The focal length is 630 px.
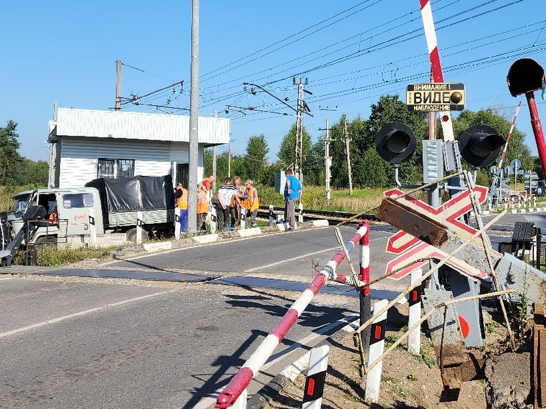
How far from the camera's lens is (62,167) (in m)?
28.2

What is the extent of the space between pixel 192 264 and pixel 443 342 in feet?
29.2

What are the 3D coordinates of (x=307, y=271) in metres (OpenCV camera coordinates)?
(0.70, 1.34, 12.58)

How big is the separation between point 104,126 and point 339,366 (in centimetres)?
2456

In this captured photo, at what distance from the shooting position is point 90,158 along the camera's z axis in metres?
28.9

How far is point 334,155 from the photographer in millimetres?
77062

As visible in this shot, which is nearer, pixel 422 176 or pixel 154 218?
pixel 422 176

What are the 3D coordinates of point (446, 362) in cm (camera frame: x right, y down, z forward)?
(128, 116, 464)

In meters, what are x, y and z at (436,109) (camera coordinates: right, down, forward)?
(1.75, -1.01, 6.75)

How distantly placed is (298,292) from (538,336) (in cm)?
650

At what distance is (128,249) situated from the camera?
51.7 ft

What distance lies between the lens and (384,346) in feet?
21.9

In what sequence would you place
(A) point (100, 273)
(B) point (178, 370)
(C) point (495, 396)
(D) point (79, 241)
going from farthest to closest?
(D) point (79, 241) → (A) point (100, 273) → (B) point (178, 370) → (C) point (495, 396)

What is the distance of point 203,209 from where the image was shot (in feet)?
69.7

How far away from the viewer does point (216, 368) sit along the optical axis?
19.8ft

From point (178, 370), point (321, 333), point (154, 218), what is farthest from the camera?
point (154, 218)

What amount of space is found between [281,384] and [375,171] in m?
59.4

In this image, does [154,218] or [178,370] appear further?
[154,218]

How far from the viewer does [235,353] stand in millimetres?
6566

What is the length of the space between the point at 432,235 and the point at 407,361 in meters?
2.02

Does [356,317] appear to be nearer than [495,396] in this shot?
No

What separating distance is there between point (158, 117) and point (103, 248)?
1396 centimetres

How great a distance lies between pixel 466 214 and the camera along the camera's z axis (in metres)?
6.82
